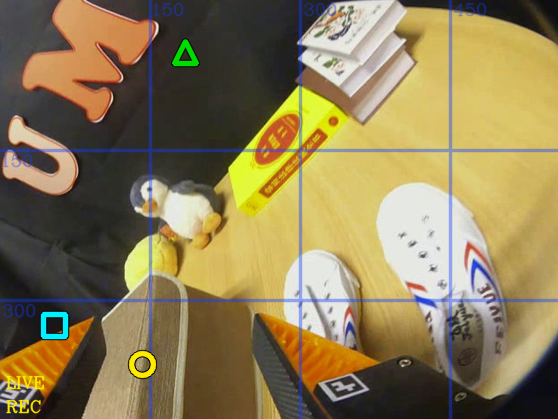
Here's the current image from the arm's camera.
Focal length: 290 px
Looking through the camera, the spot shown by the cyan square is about 834 millimeters away.
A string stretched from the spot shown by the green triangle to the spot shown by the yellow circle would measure 767 millimeters.
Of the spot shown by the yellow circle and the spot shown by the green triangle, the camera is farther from the spot shown by the green triangle.
